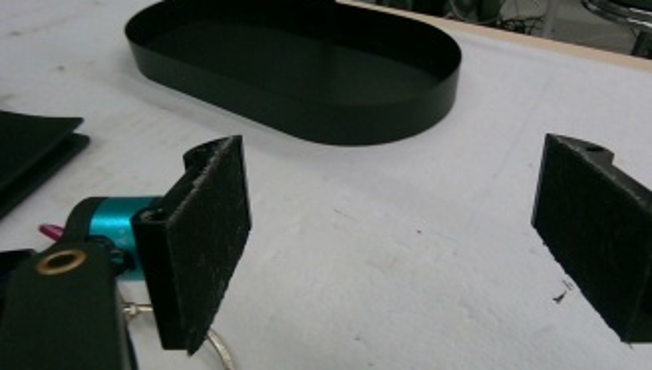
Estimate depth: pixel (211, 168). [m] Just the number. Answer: 0.093
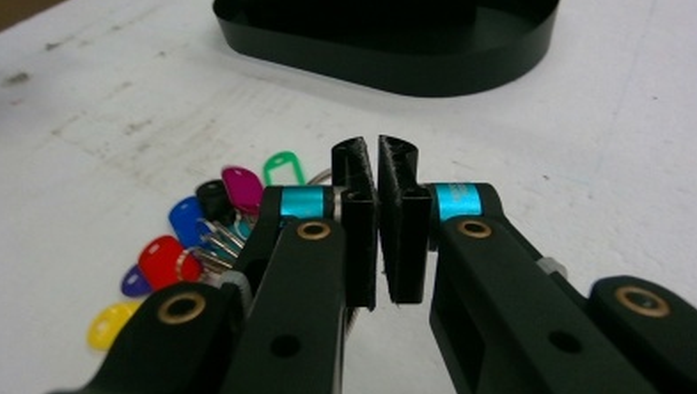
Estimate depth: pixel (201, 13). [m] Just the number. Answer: 0.414
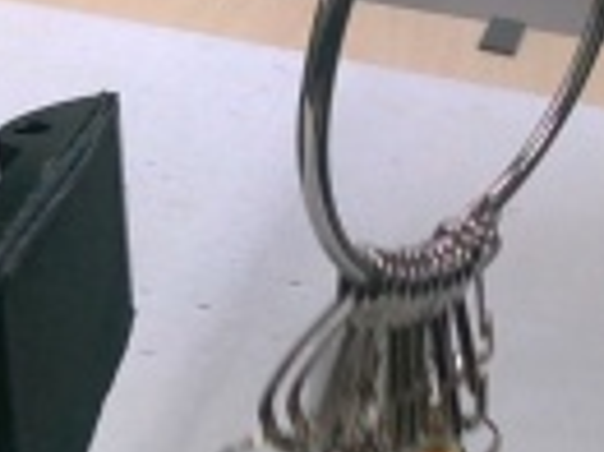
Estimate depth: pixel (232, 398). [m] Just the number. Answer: 0.301
